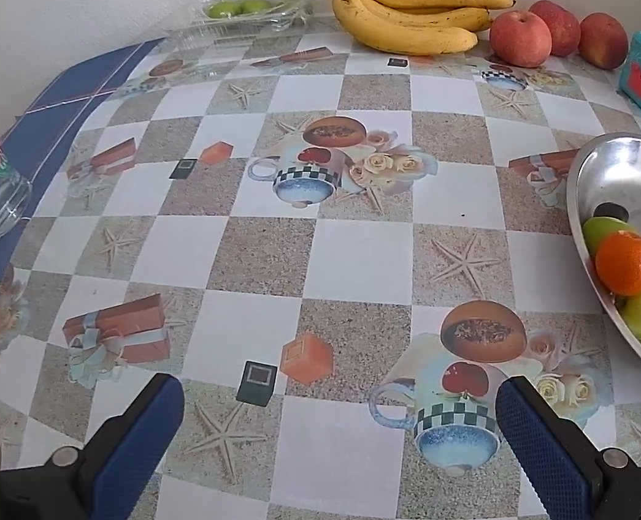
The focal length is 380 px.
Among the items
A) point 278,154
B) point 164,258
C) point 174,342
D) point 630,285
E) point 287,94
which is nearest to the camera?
point 630,285

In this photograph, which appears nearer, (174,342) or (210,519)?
(210,519)

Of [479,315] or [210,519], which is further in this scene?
[479,315]

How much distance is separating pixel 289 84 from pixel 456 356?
0.991 feet

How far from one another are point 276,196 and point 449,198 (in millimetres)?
128

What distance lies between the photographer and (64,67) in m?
0.56

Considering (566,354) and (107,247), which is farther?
(107,247)

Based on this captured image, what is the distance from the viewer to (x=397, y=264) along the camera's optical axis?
236mm

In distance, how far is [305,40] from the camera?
41.8cm

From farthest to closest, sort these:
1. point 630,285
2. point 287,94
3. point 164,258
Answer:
1. point 287,94
2. point 164,258
3. point 630,285

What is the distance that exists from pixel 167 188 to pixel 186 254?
0.256ft

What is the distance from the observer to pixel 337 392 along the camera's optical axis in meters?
0.20

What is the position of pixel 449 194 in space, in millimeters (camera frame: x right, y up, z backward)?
(94, 48, -260)

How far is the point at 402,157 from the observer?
0.28 metres

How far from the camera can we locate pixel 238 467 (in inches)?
7.13

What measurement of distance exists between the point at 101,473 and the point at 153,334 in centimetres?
18.2

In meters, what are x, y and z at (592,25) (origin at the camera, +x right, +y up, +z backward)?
(0.342, 0.304, -0.315)

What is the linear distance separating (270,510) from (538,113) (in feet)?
1.26

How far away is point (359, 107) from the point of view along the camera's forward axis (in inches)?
12.65

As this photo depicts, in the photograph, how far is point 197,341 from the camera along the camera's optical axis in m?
0.23

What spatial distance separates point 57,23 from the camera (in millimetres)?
482

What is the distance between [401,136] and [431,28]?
166 millimetres

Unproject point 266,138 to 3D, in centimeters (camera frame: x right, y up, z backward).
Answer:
(-4.8, 10.7, -31.8)
